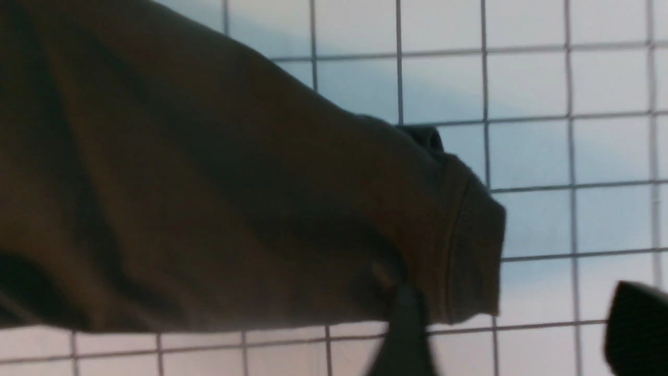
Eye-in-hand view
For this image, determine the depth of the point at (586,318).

27.9 centimeters

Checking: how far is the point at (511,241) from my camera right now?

27.3 centimeters

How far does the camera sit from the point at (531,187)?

27.2 centimeters

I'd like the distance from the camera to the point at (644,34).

27.0 centimeters

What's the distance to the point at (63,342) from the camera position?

27.3 centimeters

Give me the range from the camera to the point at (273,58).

26.2 centimeters

